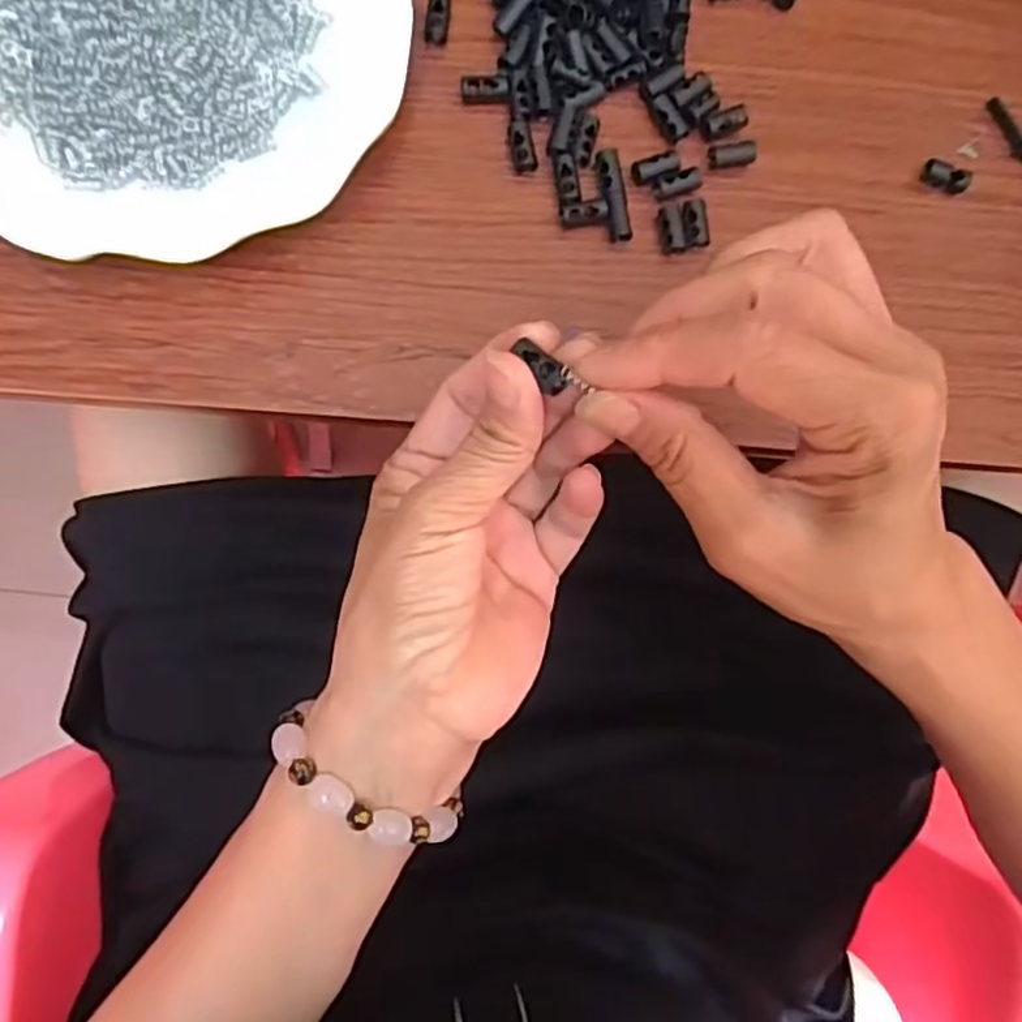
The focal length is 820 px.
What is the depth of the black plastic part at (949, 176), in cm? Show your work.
Edge pixels: (922, 166), (969, 186)
Actual span ≈ 2.2 cm
Span in the image = √((969 - 922)² + (186 - 166)²) = 51 px
Distance = focal length · actual span / span in the image = 820 · 2.2 / 51 = 35.4 cm
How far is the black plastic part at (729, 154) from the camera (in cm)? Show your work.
Edge pixels: (707, 158), (757, 151)
Actual span ≈ 2.1 cm
Span in the image = √((757 - 707)² + (158 - 151)²) = 50 px
Distance = focal length · actual span / span in the image = 820 · 2.1 / 50 = 34.4 cm
